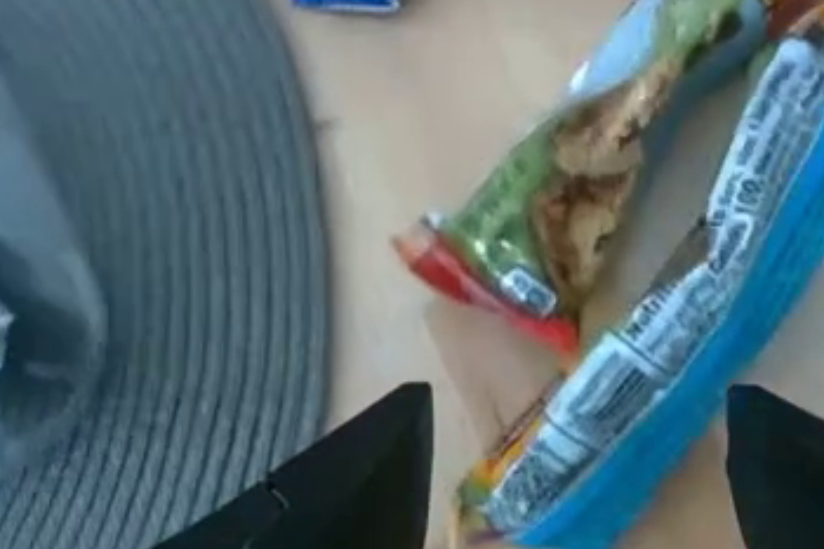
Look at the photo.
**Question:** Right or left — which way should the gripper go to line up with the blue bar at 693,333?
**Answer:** right

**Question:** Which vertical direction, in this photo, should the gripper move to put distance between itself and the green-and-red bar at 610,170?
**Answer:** down

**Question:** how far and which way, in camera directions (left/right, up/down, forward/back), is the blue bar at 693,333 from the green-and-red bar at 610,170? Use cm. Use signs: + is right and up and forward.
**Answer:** 1.4, -3.0, -0.6

